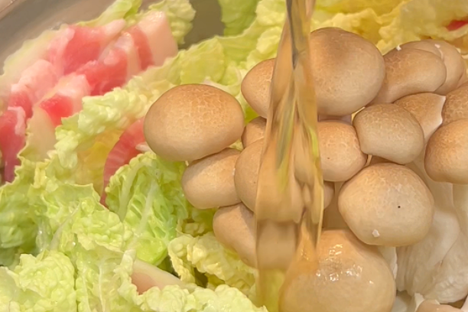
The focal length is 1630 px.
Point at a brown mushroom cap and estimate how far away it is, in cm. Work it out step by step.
Pixel: (339, 286)
Edges: (280, 300), (391, 274)
Size in the image = √((391 − 280)² + (300 − 274)²) = 114 px
Physical size ≈ 2.9 cm
Depth = focal length × physical size ÷ size in the image = 1630 × 2.9 ÷ 114 = 41.5 cm
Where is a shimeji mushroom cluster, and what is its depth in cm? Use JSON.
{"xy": [354, 161], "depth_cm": 41.7}
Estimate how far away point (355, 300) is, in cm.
40.8
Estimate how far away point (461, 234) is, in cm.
44.5
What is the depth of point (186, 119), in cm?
42.7
